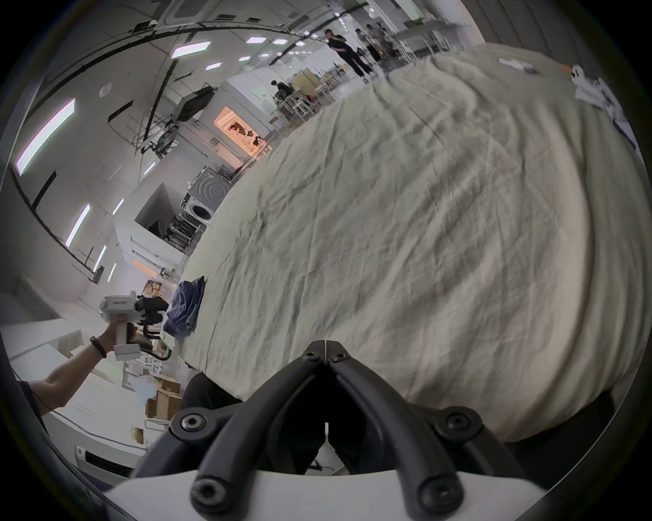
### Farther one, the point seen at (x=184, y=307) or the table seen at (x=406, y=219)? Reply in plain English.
In this photo, of the point seen at (x=184, y=307) and the table seen at (x=406, y=219), the more distant one is the point seen at (x=184, y=307).

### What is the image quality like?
Strong fisheye distortion, dark corners, slightly soft

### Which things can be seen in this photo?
A bed with a pale sheet, a blue cloth, black gripper jaws, a hand holding a white and black device, a front-loading washing machine, cardboard boxes, ceiling lights and some people.

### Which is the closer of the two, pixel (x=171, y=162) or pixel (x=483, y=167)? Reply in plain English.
Of pixel (x=483, y=167) and pixel (x=171, y=162), the one nearer the lens is pixel (x=483, y=167).

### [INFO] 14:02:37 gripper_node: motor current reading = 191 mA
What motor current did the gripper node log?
The gripper node logged a motor current of 191 mA.

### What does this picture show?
A wide fisheye view from a gripper shows a bed with a wrinkled pale sheet in a large, bright room, with a person's arm holding another device on the left and people in the background.

